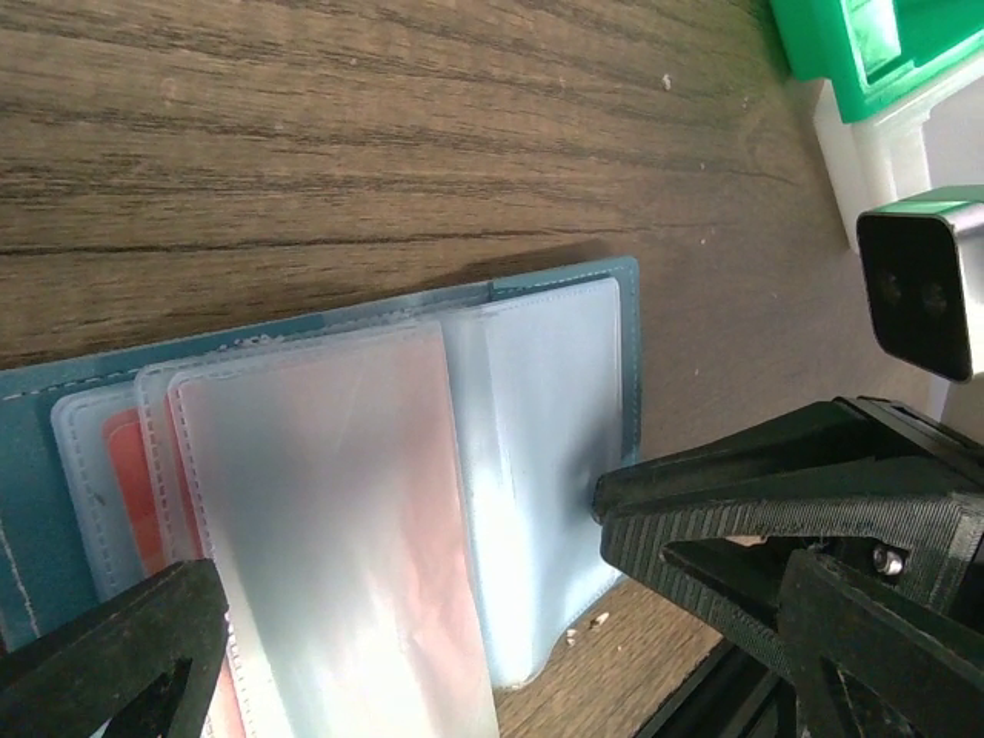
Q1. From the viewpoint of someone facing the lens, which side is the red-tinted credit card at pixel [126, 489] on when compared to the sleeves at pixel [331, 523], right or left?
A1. right

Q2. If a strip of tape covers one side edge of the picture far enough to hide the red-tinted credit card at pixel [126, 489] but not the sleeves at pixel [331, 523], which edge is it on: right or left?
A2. left

